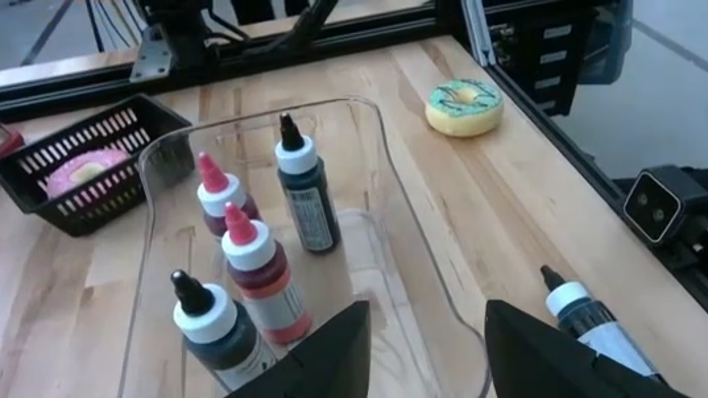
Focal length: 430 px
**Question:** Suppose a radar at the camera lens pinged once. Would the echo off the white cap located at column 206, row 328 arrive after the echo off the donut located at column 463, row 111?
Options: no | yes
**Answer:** no

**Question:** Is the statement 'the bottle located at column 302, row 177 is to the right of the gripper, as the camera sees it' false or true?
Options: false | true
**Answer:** false

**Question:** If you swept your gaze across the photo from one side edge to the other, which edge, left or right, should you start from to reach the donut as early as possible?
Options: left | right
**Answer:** right

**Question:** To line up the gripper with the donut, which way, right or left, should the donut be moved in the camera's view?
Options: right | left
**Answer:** left

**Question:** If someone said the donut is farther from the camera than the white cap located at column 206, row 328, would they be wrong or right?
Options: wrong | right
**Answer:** right

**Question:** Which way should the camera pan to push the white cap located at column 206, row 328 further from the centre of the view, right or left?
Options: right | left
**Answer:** right

